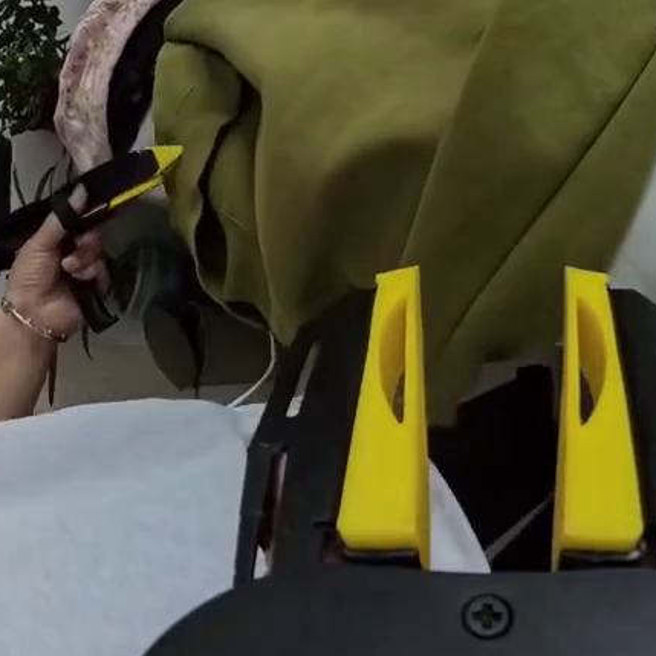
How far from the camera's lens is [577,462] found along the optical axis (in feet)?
0.203

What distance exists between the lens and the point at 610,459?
0.060 metres

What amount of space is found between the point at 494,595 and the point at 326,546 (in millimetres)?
28

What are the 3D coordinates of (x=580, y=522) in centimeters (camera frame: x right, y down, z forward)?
(3.6, 3.1, 5.5)

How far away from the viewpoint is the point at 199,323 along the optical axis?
58.90 inches

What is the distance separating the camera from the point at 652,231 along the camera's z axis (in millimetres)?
148

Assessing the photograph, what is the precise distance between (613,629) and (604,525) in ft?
0.061

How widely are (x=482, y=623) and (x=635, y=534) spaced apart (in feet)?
0.089

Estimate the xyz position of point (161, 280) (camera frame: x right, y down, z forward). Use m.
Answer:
(-0.616, -0.158, 1.560)

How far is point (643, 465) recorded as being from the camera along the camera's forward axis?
0.058 m

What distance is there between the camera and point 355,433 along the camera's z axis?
8.0 cm

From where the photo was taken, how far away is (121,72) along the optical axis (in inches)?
26.27

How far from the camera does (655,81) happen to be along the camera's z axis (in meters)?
0.129

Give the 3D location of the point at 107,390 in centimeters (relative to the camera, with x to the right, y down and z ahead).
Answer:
(-102.4, 29.3, 191.7)

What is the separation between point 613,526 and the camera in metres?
0.052
